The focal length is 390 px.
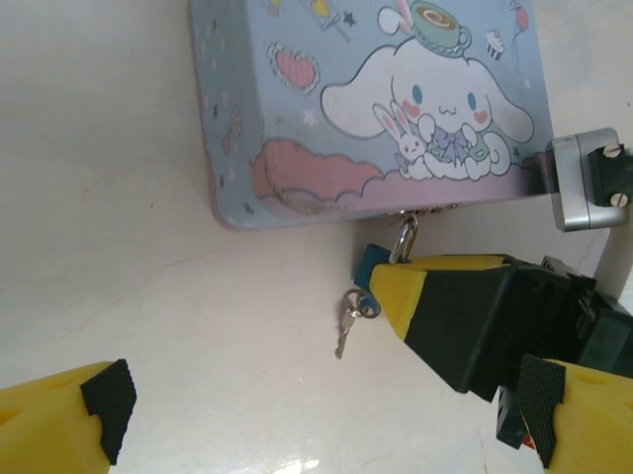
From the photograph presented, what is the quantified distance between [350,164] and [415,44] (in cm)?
6.8

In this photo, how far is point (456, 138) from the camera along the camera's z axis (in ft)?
0.559

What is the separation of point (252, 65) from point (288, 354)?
13.8 centimetres

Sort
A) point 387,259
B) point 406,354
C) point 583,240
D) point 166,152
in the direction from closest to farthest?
point 166,152 → point 387,259 → point 406,354 → point 583,240

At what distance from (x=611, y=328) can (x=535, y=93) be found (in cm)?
13.3

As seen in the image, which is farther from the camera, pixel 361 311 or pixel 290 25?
pixel 361 311

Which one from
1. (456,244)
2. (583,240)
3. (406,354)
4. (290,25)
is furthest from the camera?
(583,240)

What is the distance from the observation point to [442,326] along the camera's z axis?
0.562 feet

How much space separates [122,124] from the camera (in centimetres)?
17.3

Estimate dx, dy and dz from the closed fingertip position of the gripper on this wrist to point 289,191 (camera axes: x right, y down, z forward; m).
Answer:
(-0.010, -0.049, 0.030)

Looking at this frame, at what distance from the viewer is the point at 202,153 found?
0.622ft

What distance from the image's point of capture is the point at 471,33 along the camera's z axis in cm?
18.3

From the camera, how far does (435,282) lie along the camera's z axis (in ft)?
0.568

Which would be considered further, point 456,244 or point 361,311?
point 456,244

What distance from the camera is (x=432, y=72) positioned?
16.7 centimetres

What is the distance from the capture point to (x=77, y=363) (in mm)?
154

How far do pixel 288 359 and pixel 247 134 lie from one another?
0.119 metres

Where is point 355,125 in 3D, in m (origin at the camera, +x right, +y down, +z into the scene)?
(0.014, -0.040, 0.141)

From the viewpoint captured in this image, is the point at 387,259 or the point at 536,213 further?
the point at 536,213

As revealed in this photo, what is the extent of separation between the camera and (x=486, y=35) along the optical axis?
0.190 metres

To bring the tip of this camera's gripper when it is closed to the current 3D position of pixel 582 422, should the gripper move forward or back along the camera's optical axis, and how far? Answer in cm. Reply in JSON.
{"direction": "back", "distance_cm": 2.1}

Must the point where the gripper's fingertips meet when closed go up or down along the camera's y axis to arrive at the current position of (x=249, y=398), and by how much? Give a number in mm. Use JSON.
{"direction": "down", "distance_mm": 44}

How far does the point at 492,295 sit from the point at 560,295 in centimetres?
2.6

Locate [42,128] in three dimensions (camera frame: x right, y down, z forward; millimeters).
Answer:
(-112, -44, 157)

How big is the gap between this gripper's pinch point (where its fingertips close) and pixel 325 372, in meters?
0.122

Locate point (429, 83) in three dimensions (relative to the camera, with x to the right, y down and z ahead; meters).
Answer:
(0.048, -0.065, 0.165)

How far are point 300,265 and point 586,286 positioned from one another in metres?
0.131
